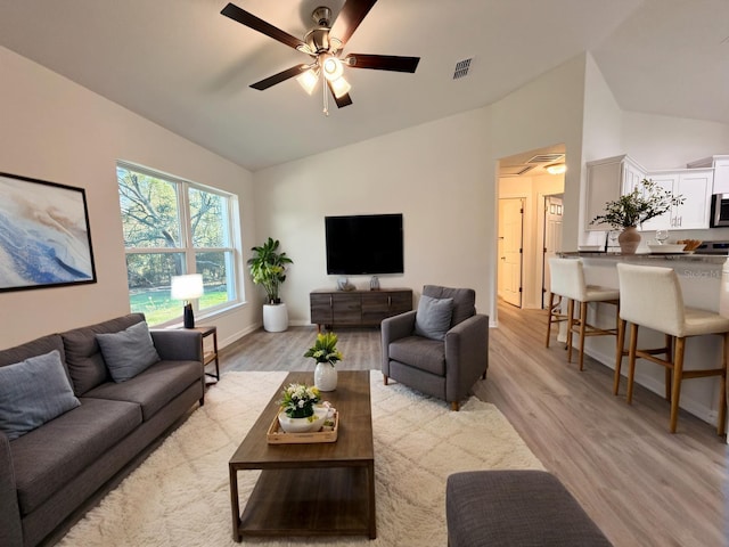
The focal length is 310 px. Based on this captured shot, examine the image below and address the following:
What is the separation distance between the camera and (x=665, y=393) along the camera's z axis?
2.56 metres

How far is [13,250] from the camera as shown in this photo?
196cm

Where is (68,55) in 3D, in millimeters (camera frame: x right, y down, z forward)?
(-1985, -1465, 2100)

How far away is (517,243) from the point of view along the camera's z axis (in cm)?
638

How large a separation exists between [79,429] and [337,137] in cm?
429

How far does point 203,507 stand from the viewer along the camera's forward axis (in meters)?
1.62

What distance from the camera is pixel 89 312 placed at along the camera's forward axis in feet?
8.02

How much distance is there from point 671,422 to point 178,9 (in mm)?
4224

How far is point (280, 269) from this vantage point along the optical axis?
5.04m

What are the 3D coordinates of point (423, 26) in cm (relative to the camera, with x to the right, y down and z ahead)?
(49, -208, 264)

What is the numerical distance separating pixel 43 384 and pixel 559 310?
5.07 m

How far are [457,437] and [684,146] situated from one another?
19.3 ft

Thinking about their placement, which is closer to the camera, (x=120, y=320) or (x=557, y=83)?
(x=120, y=320)

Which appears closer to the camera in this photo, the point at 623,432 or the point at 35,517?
the point at 35,517

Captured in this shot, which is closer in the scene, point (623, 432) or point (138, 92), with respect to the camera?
point (623, 432)

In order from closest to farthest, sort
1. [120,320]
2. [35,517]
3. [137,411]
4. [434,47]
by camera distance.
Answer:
[35,517]
[137,411]
[120,320]
[434,47]

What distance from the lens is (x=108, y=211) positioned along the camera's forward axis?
8.71 ft

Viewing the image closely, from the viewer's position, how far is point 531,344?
407 cm

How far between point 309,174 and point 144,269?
2874 mm

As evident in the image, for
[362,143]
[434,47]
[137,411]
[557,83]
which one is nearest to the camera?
[137,411]

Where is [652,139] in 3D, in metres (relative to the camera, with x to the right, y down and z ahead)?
(4.37, -2.04, 4.75)

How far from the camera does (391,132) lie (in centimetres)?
499

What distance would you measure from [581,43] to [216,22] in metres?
3.75
